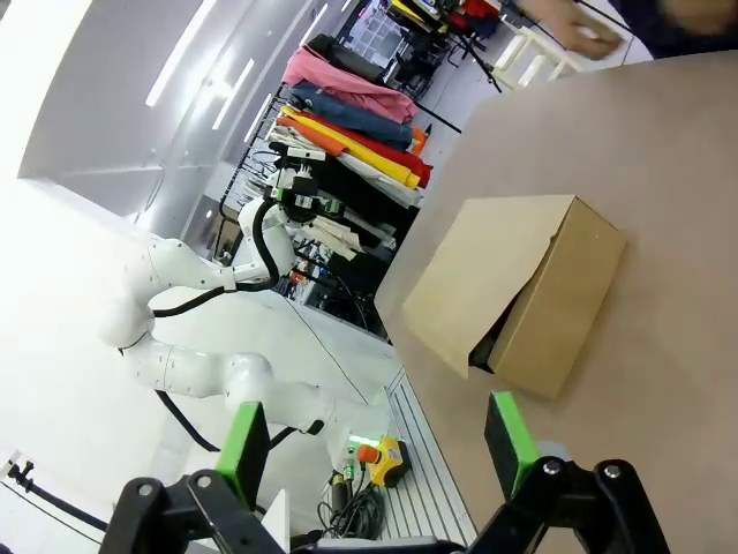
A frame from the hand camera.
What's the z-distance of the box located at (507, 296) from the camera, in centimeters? I'd say 38.5cm.
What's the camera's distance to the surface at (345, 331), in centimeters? About 212.5cm.
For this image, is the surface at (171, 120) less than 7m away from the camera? yes
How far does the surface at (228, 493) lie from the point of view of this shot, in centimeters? About 10.0cm.
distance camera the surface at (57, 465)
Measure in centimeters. 195.7cm from the camera.
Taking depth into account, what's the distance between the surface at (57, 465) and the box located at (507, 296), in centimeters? About 287.8cm apart.
